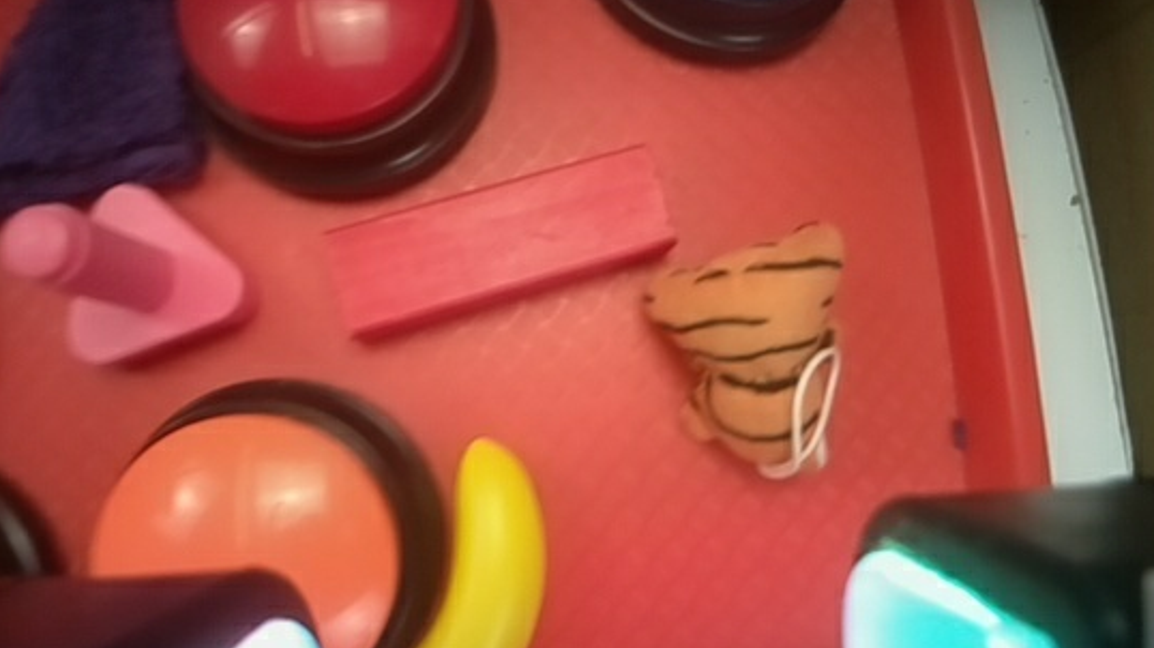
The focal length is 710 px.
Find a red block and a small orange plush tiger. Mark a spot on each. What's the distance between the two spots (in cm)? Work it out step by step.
Red block: pixel (498, 237), depth ~ 18.8 cm
Small orange plush tiger: pixel (753, 348), depth ~ 16.9 cm
Gap across the image ~ 7.0 cm
Depth gap = 18.8 - 16.9 = 1.9 cm
Distance = sqrt(gap across the image**2 + depth gap**2) = sqrt(7.0**2 + 1.9**2) = 7.3 cm
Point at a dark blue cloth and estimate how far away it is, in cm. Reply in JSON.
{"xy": [82, 50], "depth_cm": 18.3}
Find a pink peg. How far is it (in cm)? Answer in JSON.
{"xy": [119, 273], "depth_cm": 16.0}
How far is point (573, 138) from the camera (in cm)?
20.8
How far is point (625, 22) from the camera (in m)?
0.210
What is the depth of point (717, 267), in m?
0.176
